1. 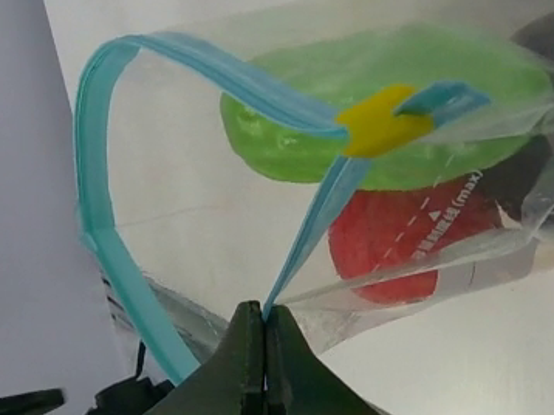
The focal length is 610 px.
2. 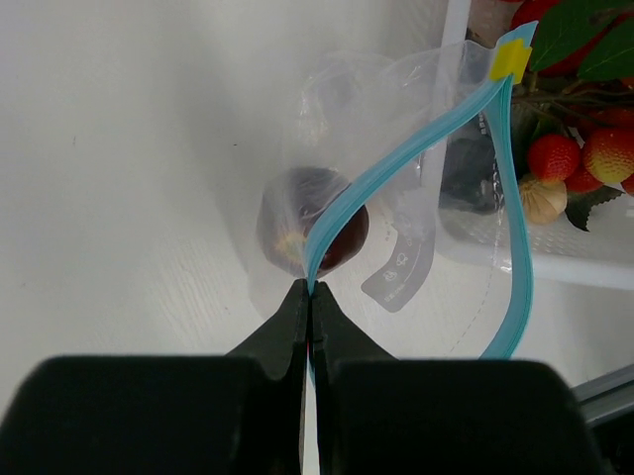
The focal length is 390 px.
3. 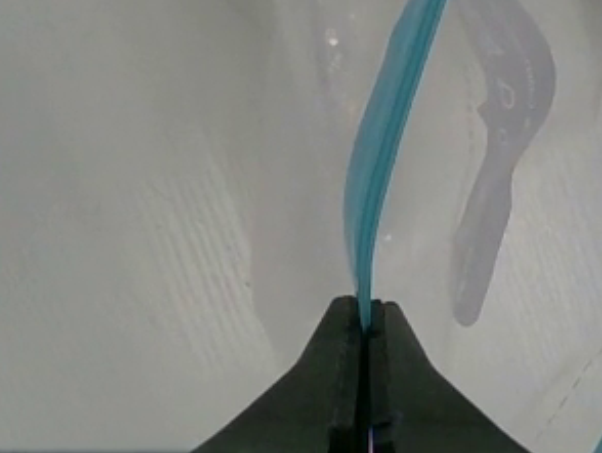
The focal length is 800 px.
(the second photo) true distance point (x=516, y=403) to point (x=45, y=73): 0.39 metres
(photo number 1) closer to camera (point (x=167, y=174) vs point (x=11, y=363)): point (x=167, y=174)
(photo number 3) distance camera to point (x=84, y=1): 0.31 metres
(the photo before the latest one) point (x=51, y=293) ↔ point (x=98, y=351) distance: 0.06 metres
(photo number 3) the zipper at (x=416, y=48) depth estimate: 0.30 metres
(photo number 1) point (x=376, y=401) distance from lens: 0.43 metres
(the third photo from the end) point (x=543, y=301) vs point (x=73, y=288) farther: point (x=73, y=288)
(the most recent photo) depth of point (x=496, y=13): 0.29 metres
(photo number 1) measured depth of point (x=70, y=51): 0.69 metres
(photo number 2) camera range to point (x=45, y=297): 0.33 metres
